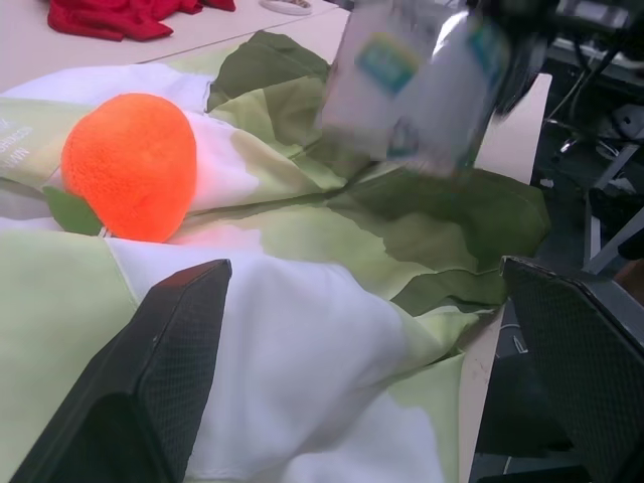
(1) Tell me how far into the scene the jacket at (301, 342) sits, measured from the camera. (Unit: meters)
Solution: Seen from the camera, the jacket at (301, 342) lies at a depth of 0.128 meters.
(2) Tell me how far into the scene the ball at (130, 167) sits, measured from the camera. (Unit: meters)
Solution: From where the picture was taken, the ball at (130, 167) is about 0.178 meters away.
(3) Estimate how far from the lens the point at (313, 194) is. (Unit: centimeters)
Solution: The distance from the camera to the point at (313, 194) is 27.2 centimeters.
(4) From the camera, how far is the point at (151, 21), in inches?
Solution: From the viewpoint of this photo, the point at (151, 21) is 16.5 inches away.
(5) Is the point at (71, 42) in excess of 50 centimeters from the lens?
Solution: nope
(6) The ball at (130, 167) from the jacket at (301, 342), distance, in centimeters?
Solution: The 3D distance between the ball at (130, 167) and the jacket at (301, 342) comes to 11.5 centimeters.
